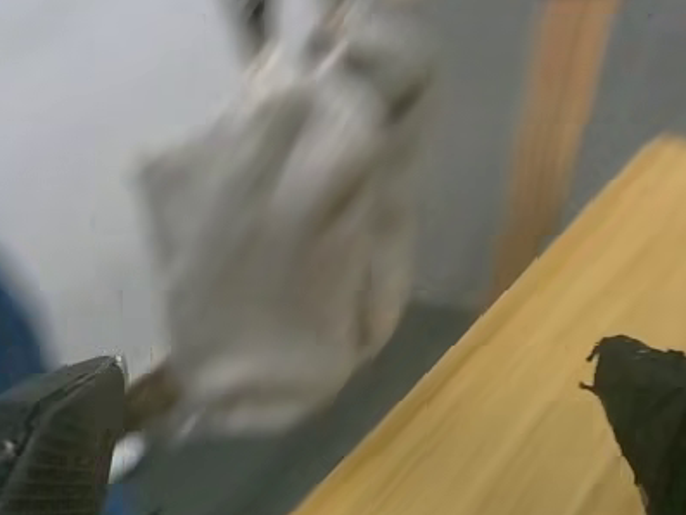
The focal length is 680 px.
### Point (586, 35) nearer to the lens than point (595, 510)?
No

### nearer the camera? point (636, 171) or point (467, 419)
point (467, 419)

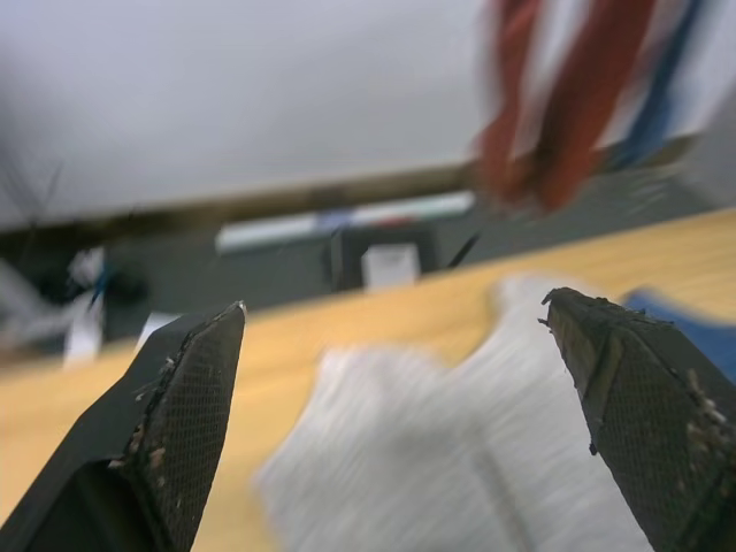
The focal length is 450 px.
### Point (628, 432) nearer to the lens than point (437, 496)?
Yes

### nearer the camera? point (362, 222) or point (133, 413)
point (133, 413)

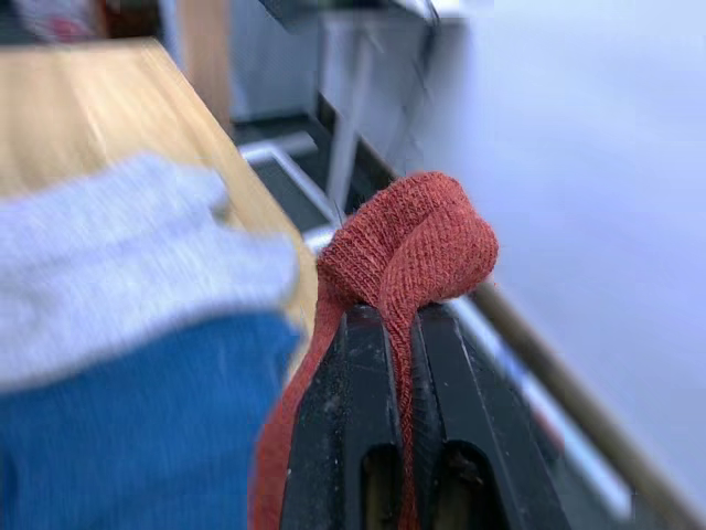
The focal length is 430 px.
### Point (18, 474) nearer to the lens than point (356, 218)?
No

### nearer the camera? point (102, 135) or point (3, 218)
point (3, 218)

